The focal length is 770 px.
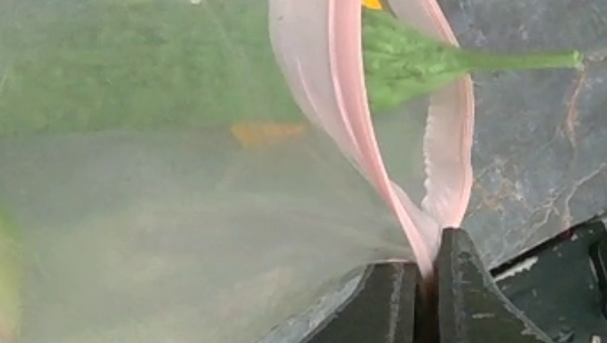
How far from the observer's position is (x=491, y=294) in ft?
0.351

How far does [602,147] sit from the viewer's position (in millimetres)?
574

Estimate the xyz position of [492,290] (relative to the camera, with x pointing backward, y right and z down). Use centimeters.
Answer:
(-10.9, 2.8, 1.7)

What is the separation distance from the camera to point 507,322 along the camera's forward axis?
0.314 ft

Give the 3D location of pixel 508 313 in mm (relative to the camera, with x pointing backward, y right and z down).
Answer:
(-99, 27, 19)

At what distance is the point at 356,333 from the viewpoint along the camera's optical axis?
95 mm

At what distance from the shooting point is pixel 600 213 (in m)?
0.561

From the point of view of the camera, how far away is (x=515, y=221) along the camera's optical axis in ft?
1.705

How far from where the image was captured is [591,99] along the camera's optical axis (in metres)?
0.577

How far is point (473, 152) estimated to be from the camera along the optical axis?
51.2cm

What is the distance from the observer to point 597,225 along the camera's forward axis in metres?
0.558
